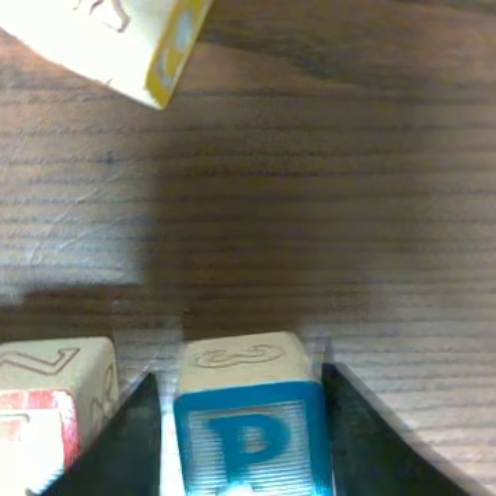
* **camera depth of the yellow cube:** 0.077 m
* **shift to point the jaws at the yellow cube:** Left 0.020 m; up 0.071 m
